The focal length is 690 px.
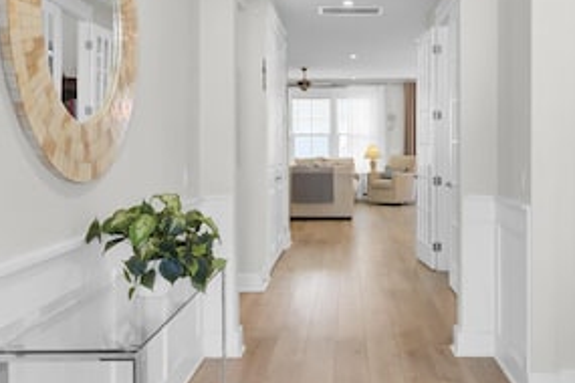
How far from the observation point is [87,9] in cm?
209

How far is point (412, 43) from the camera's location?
27.9ft

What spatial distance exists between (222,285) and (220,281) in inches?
10.2

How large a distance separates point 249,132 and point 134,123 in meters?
2.93

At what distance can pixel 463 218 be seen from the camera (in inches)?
143

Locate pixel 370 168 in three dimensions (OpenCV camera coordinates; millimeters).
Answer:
(1735, -492, 14078)

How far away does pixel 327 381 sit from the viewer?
3405 mm

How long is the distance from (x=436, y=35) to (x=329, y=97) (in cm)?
890

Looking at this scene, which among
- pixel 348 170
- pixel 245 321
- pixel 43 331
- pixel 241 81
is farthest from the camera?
pixel 348 170

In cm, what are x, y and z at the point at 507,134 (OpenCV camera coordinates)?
(113, -29, 341)

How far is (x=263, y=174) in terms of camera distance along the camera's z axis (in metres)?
5.46

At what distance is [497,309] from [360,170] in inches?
423

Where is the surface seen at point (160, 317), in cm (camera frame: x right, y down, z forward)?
(-35, 35, 202)

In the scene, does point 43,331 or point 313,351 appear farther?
point 313,351

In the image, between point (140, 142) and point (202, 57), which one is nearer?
point (140, 142)

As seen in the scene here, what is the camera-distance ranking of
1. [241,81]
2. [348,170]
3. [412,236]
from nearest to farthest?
[241,81] < [412,236] < [348,170]

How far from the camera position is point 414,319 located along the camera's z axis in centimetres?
449

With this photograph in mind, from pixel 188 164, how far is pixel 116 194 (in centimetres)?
107

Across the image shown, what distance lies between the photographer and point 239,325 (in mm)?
4075

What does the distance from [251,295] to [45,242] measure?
3453 millimetres

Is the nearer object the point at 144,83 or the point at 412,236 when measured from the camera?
the point at 144,83

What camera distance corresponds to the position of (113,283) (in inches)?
91.8

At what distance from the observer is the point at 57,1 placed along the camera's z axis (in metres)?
1.91
